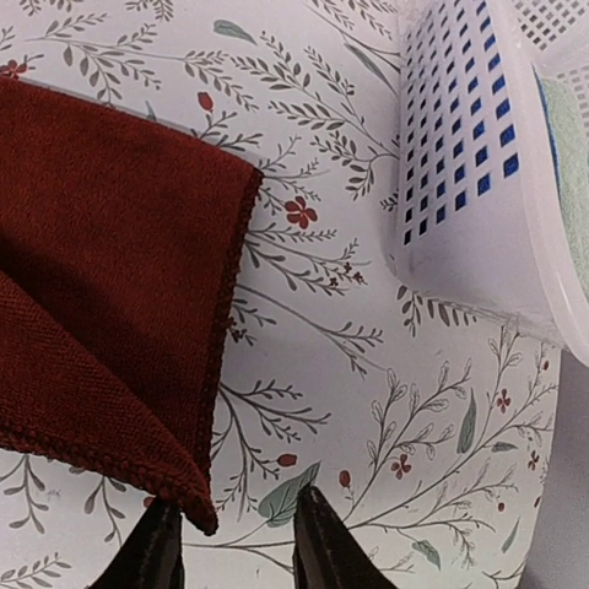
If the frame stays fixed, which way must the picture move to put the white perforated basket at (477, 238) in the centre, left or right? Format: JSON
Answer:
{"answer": "left"}
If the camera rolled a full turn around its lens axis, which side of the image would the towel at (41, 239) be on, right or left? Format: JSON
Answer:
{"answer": "left"}
